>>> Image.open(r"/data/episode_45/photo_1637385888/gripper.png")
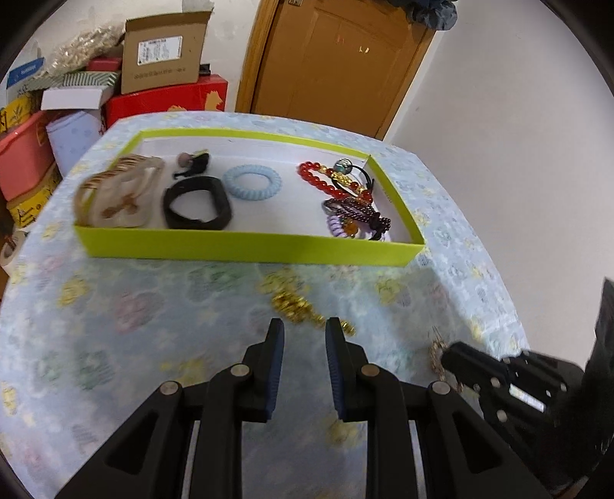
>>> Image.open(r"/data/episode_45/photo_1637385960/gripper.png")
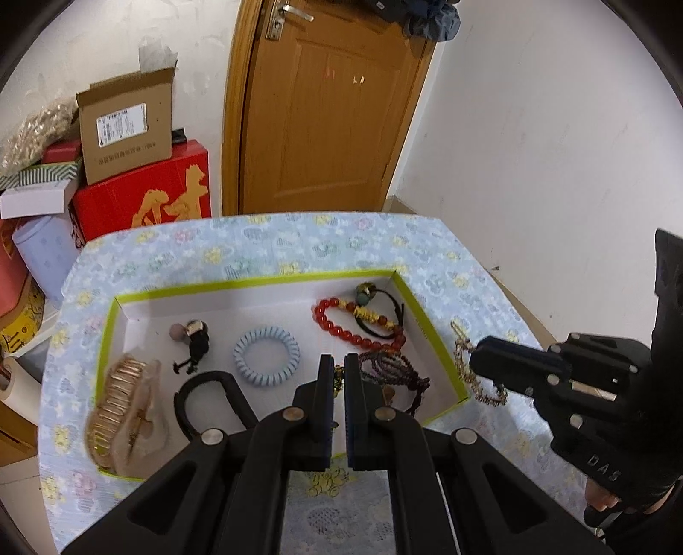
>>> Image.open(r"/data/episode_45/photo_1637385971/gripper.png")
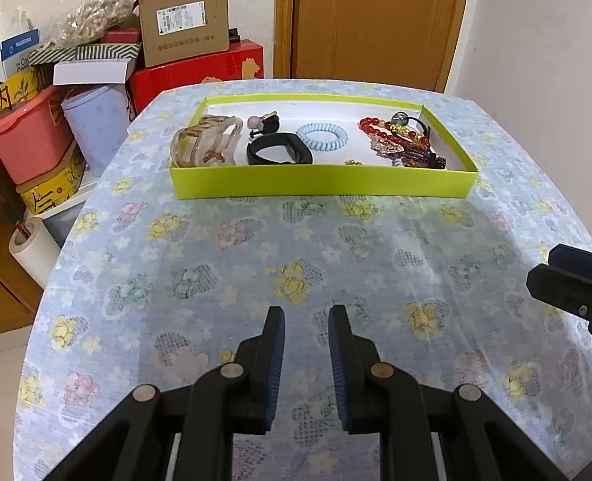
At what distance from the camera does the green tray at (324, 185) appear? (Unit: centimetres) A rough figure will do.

24

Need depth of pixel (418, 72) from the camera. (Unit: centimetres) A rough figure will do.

111

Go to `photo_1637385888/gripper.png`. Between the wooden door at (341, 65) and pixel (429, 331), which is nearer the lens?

pixel (429, 331)

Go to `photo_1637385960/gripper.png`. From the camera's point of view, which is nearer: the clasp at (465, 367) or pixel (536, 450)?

clasp at (465, 367)

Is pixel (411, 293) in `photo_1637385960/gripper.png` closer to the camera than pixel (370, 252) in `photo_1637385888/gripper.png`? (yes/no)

no

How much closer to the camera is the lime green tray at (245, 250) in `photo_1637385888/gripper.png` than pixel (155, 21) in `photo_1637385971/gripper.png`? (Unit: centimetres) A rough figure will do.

38

